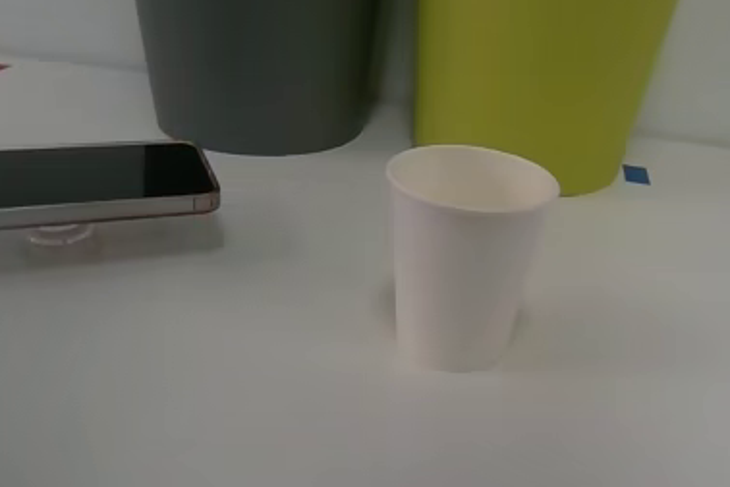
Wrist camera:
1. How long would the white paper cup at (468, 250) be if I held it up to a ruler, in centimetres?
10.0 cm
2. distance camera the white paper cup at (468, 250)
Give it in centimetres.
29.3 cm
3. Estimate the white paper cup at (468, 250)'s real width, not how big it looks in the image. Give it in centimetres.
5.9 cm
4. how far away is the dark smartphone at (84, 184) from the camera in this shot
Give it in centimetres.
37.2 cm
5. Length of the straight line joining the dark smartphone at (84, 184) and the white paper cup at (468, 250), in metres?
0.206 m
